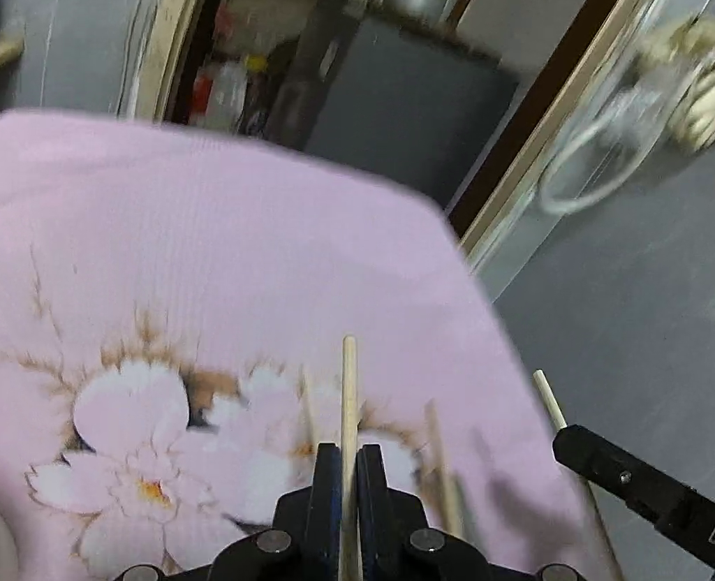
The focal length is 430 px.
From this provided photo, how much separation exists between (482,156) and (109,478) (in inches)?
49.23

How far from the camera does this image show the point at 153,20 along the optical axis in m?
0.489

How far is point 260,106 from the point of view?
151.6 centimetres

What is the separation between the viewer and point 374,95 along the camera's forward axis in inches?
39.09

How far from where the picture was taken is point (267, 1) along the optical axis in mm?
1500

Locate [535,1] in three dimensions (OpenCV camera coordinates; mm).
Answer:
(553, -931, 1046)

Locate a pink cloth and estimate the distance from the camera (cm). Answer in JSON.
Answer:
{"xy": [158, 252], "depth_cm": 23.4}

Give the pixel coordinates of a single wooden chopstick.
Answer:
(350, 385)

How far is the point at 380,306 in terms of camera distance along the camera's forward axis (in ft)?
0.960

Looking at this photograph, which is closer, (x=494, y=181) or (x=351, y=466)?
(x=351, y=466)

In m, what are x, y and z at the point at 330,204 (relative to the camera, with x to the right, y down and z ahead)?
(-0.022, -0.073, 0.360)

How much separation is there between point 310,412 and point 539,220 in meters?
0.805

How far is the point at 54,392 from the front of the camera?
0.149 m

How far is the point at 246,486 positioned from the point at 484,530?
125 millimetres

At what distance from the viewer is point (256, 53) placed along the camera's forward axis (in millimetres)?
1545

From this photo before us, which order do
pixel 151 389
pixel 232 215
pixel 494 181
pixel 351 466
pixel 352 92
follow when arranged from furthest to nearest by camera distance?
pixel 352 92, pixel 494 181, pixel 232 215, pixel 151 389, pixel 351 466

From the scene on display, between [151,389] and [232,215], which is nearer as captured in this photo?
[151,389]

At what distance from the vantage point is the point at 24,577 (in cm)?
9.1

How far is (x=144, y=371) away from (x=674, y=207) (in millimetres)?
808
